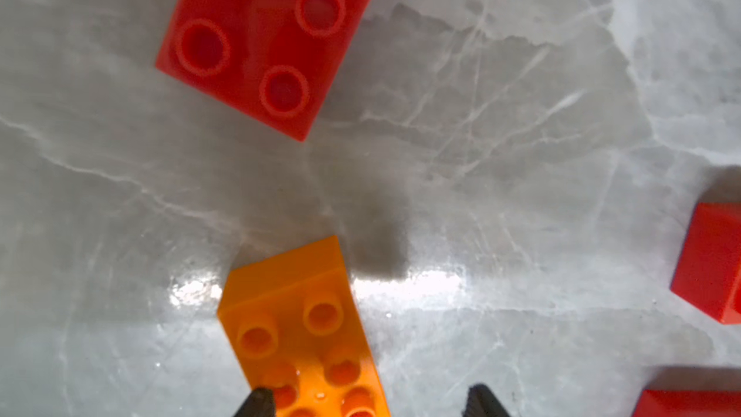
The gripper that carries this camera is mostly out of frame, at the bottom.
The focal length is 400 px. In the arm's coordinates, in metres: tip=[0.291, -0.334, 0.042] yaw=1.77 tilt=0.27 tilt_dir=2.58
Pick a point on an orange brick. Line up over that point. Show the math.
Orange brick: at (301, 346)
Going straight down, the gripper lands at: (362, 388)
Error right in the picture ≈ -0.015 m
Error up in the picture ≈ 0.012 m
Picture right, in the arm's axes = (cos(yaw), sin(yaw)) = (cos(1.77), sin(1.77)) = (-0.198, 0.980)
Picture up, in the arm's axes = (-sin(yaw), cos(yaw)) = (-0.980, -0.198)
Move = error right · picture right + error up · picture up = -0.015 · (-0.198, 0.980) + 0.012 · (-0.980, -0.198) = (-0.009, -0.017) m
Target = tip + move = (0.291, -0.334) + (-0.009, -0.017) = (0.282, -0.351) m
Distance to move = √((-0.009)² + (-0.017)²) = 0.019 m
Lined up already (within 0.02 m)? 0.019 < 0.02, so yes
